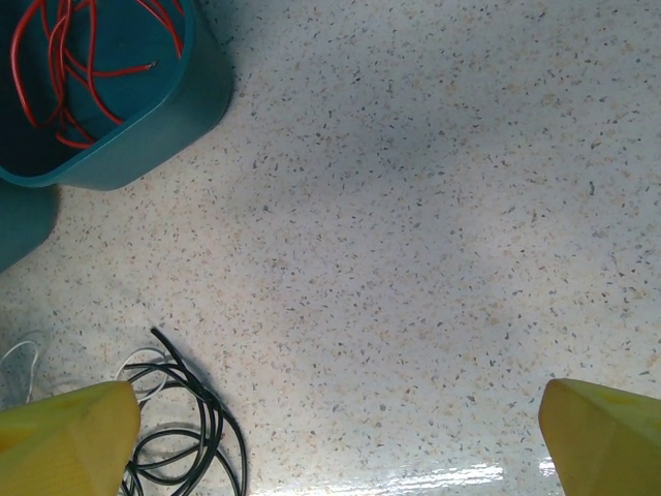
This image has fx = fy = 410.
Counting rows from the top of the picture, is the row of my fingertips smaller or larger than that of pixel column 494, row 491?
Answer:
smaller
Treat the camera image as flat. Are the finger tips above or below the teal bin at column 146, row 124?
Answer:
below
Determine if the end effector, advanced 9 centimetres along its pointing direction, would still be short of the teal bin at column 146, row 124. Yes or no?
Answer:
yes
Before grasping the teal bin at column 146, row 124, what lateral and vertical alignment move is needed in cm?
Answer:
11 centimetres to the left, 4 centimetres up
